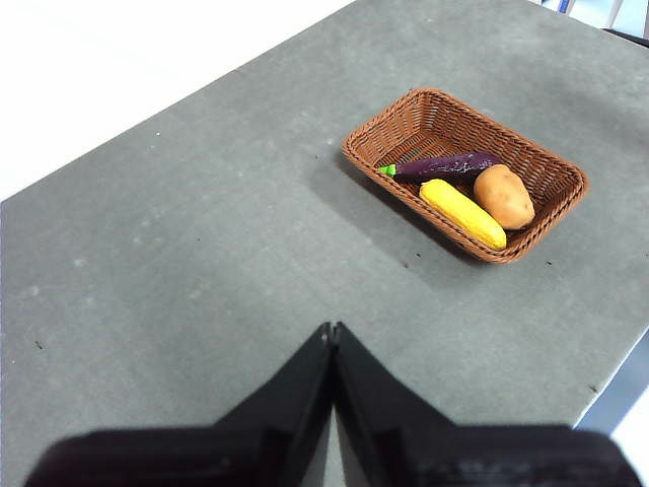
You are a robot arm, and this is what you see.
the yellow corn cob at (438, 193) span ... 13.2 cm
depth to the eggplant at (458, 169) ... 64.7 cm
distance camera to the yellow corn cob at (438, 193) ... 60.9 cm
